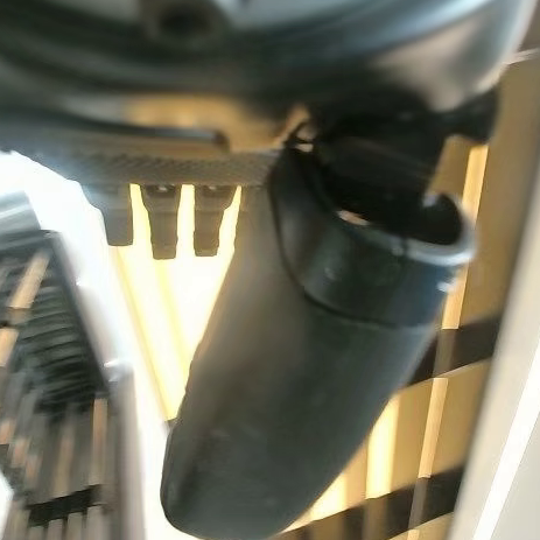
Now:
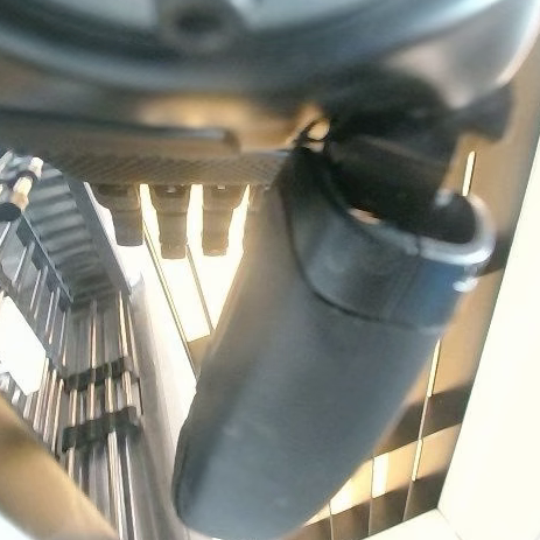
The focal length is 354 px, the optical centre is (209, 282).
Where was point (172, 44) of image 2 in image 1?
moved
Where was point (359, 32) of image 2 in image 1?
moved
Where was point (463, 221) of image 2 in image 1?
on the gripper
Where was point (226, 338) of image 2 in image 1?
on the gripper
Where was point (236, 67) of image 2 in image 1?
moved
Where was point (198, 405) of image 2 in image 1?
on the gripper
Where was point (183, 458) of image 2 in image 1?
on the gripper
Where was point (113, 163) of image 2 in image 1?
on the gripper
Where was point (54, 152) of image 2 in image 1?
on the gripper
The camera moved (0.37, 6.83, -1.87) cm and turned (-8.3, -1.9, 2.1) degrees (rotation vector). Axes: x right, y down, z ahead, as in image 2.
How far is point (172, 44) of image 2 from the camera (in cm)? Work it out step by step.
Match in image 1: it moved, so can't triangulate
Depth by eye ≈ 4.5 cm
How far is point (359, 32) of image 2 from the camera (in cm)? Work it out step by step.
Match in image 1: it moved, so can't triangulate
Depth by eye ≈ 4.3 cm
